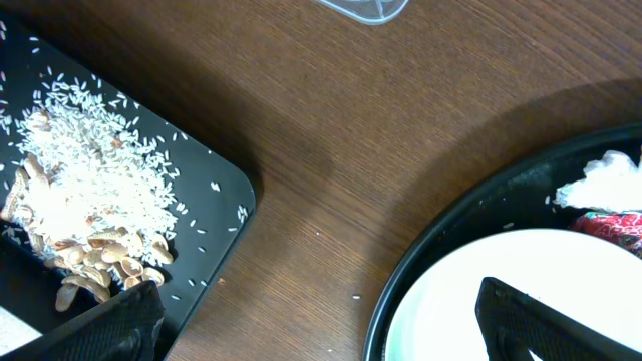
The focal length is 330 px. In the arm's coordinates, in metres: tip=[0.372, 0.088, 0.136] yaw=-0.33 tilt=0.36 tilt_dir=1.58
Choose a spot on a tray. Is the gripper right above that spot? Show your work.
Tray: at (34, 63)
Spot straight below the gripper: (345, 204)
Gap right in the picture ≈ -0.235 m
Gap up in the picture ≈ 0.102 m
Picture right, in the arm's axes = (cos(yaw), sin(yaw)) = (cos(-0.33), sin(-0.33)) = (0.946, -0.324)
Picture up, in the arm's axes = (-sin(yaw), cos(yaw)) = (0.324, 0.946)
Move = gap right × picture right + gap up × picture up = -0.235 × (0.946, -0.324) + 0.102 × (0.324, 0.946) = (-0.189, 0.173) m
Goal = tip + move = (0.372, 0.088) + (-0.189, 0.173) = (0.183, 0.261) m
Length of the move = √((-0.189)² + 0.173²) = 0.256 m
Lined up (within 0.02 m)? 0.256 ≥ 0.02, so no
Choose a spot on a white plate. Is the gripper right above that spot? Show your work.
White plate: at (567, 267)
Spot straight below the gripper: (345, 204)
Gap right in the picture ≈ 0.150 m
Gap up in the picture ≈ -0.035 m
Picture right, in the arm's axes = (cos(yaw), sin(yaw)) = (cos(-0.33), sin(-0.33)) = (0.946, -0.324)
Picture up, in the arm's axes = (-sin(yaw), cos(yaw)) = (0.324, 0.946)
Move = gap right × picture right + gap up × picture up = 0.150 × (0.946, -0.324) + (-0.035) × (0.324, 0.946) = (0.131, -0.082) m
Goal = tip + move = (0.372, 0.088) + (0.131, -0.082) = (0.503, 0.006) m
Length of the move = √(0.131² + (-0.082)²) = 0.155 m
Lined up (within 0.02 m)? 0.155 ≥ 0.02, so no
